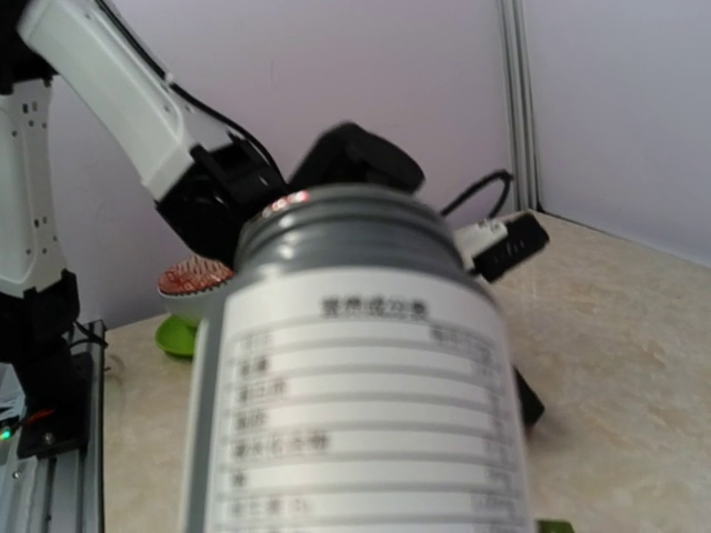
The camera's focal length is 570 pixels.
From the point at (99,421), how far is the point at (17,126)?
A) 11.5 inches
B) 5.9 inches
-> A
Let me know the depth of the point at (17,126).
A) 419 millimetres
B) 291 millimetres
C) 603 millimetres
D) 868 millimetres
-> A
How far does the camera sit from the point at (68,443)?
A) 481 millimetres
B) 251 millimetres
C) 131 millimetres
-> A
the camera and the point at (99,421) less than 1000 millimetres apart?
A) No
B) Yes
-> B
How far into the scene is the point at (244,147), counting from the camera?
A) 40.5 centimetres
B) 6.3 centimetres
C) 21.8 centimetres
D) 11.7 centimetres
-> A
